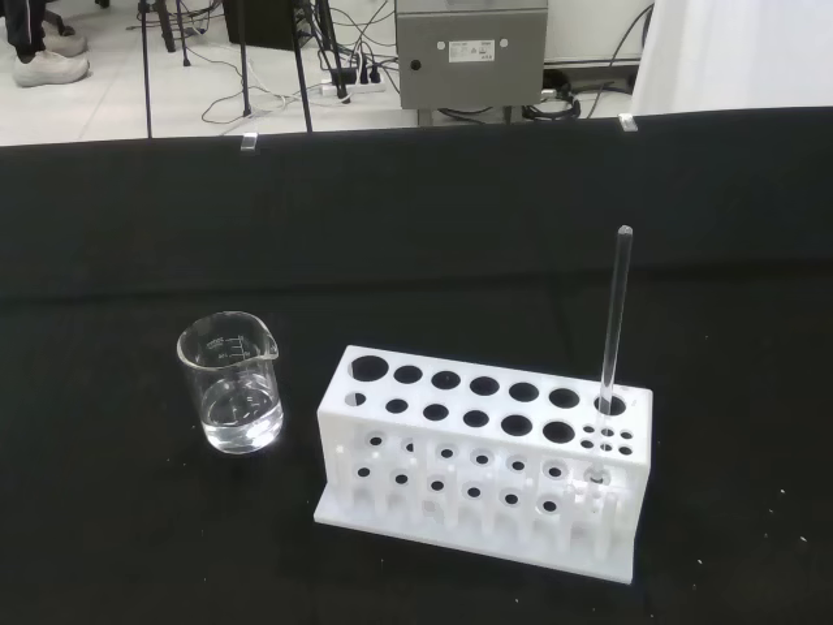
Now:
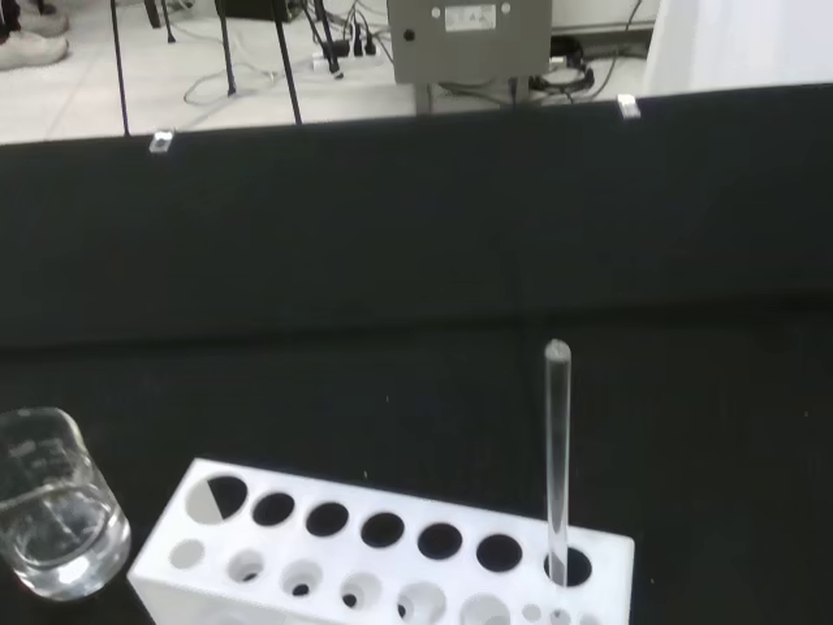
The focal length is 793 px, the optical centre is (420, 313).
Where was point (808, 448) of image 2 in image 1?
[769, 362]
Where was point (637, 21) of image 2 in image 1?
[620, 58]
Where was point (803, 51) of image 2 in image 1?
[768, 84]
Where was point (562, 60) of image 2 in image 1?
[552, 92]
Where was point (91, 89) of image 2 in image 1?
[112, 106]
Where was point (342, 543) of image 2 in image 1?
[459, 393]
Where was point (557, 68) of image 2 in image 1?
[547, 99]
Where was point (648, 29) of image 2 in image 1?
[631, 65]
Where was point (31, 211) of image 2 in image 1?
[152, 194]
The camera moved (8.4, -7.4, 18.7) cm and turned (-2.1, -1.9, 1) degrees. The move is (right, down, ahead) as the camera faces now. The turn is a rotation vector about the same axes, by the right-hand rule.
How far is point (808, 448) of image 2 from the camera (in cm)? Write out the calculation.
In image 1: (769, 362)
Lens distortion: small
Corrected for the turn = (769, 362) rotated by (2.1, 1.9, -1) degrees = (801, 327)
Disparity in y = 327 - 448 = -121 px
Pixels from centre = 327 - 313 = 14 px
Depth = (focal length * move down - pixels from centre * move ahead) / disparity = (793 * (-7.4) - 14 * 18.7) / (-121) = (-5868.2 - 261.8) / (-121) = -6130 / (-121) = 50.7 cm
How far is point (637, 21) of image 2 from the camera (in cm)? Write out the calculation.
In image 1: (620, 58)
Lens distortion: small
Corrected for the turn = (620, 58) rotated by (2.1, 1.9, -1) degrees = (646, 19)
Disparity in x = 646 - 637 = 9 px, too small to triangulate
Estimated depth ~ 259.4 cm
